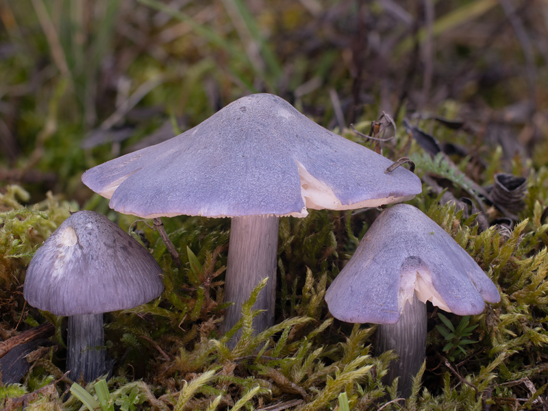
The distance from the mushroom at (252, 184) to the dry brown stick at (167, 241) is 1 inch.
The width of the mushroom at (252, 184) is 2 inches.
